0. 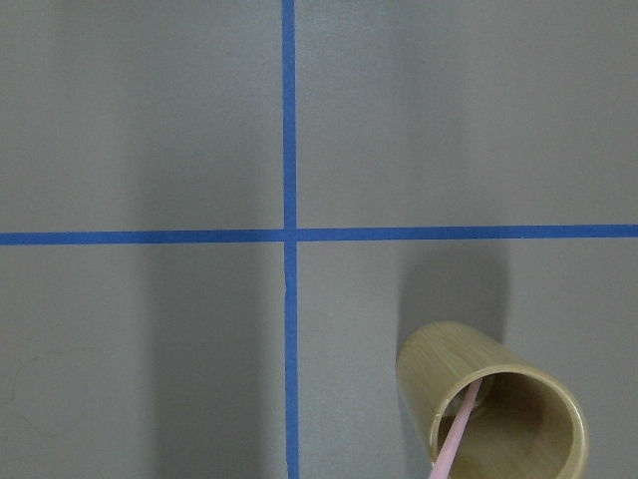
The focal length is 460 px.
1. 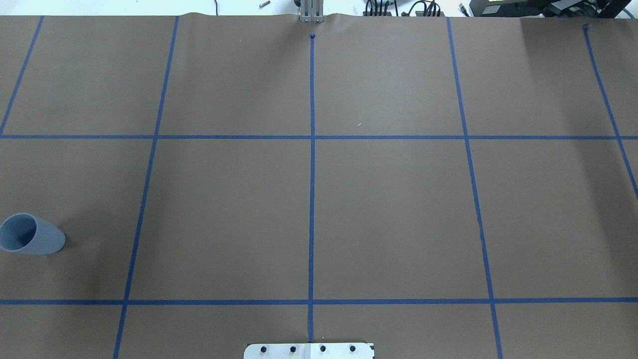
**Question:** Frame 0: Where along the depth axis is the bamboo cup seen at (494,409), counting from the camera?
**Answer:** 332 millimetres.

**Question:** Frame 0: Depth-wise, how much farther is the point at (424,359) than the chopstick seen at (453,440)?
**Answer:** 52 millimetres.

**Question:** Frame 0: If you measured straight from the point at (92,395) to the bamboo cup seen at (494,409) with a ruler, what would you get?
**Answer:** 312 millimetres.

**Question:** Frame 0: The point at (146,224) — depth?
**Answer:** 367 millimetres.

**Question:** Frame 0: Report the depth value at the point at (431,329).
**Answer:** 342 millimetres.

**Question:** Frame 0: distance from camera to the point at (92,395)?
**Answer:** 371 millimetres.

